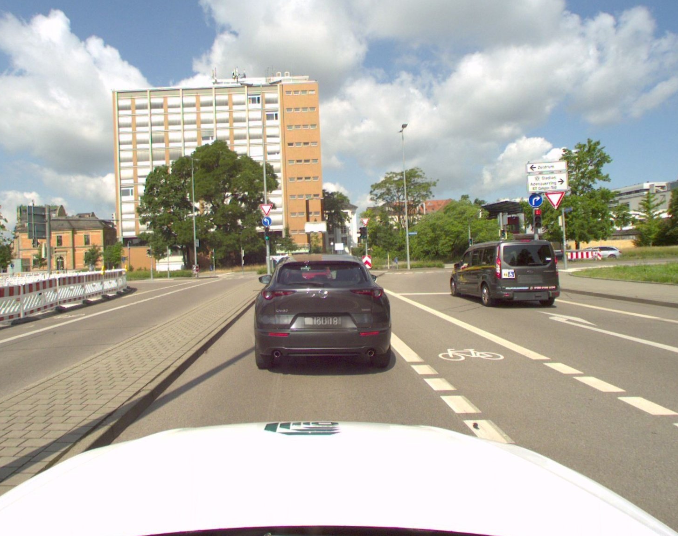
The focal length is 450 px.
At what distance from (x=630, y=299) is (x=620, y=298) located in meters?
0.41

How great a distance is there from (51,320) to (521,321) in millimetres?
12179

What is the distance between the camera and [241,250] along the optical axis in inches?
2618

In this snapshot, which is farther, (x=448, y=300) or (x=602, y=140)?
(x=602, y=140)

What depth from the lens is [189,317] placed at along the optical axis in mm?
10198

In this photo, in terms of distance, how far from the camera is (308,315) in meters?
5.60

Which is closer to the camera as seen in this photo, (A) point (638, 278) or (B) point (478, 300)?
(B) point (478, 300)

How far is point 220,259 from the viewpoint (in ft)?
251

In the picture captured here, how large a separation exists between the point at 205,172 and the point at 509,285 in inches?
2386

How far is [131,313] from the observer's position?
1250cm

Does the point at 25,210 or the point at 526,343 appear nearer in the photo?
the point at 526,343

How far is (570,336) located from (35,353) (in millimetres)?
9230

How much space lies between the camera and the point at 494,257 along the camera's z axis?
41.1 ft

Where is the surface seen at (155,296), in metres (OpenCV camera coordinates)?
(-8.13, 1.20, 19.08)

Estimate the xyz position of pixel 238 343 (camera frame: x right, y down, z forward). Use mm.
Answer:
(-1780, 1277, 7704)

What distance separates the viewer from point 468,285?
1462cm

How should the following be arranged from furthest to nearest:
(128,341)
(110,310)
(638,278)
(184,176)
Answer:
(184,176) > (638,278) > (110,310) > (128,341)

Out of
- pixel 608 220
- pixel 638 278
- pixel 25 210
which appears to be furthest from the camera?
pixel 608 220

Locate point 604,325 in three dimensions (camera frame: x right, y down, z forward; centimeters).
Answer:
(513, 109, 954)

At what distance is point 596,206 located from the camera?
191 ft

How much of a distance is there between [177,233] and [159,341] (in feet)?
192

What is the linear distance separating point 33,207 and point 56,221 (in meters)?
1.83

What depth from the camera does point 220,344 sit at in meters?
7.60
